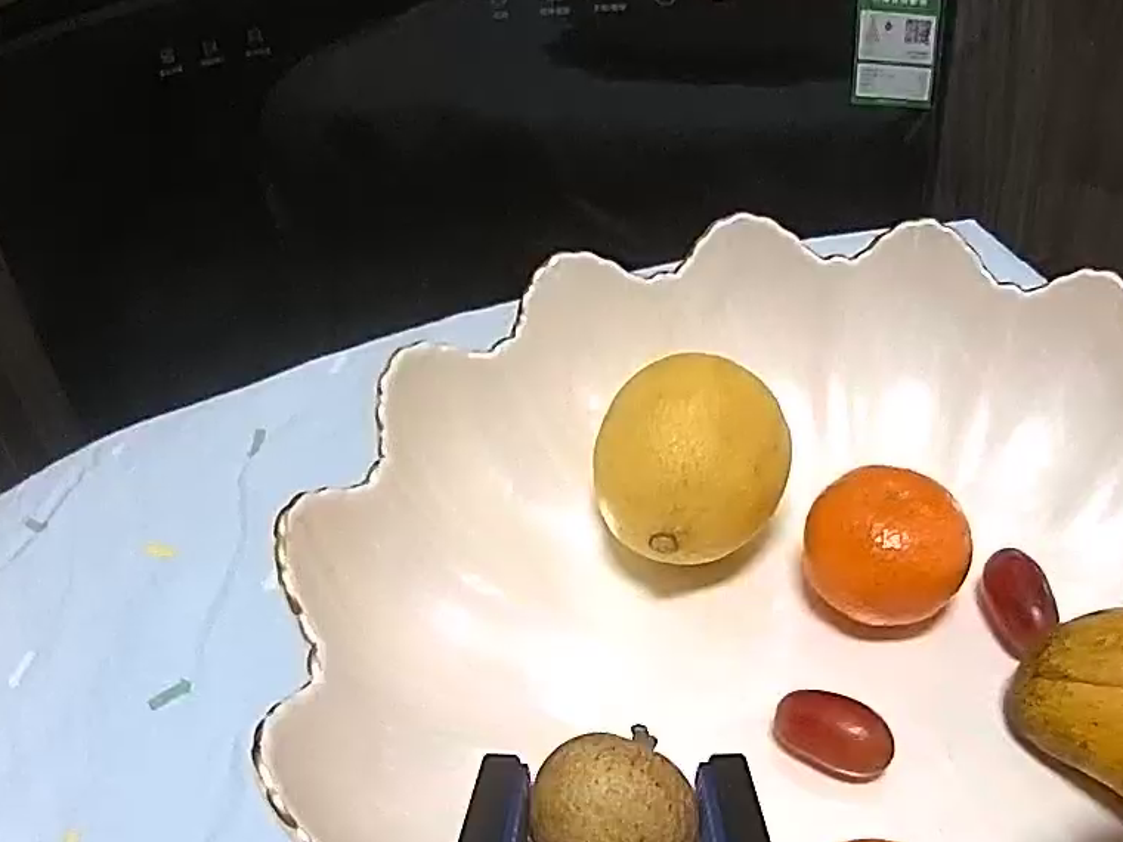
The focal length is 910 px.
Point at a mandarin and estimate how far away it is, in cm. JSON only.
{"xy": [887, 547], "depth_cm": 22.3}
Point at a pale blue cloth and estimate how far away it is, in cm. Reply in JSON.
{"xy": [31, 728], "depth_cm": 23.4}
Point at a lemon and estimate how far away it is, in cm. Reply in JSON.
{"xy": [689, 458], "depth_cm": 22.9}
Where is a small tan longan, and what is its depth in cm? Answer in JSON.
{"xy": [613, 817], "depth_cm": 10.6}
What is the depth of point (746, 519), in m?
0.24
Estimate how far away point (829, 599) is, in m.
0.23
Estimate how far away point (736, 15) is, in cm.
39.0
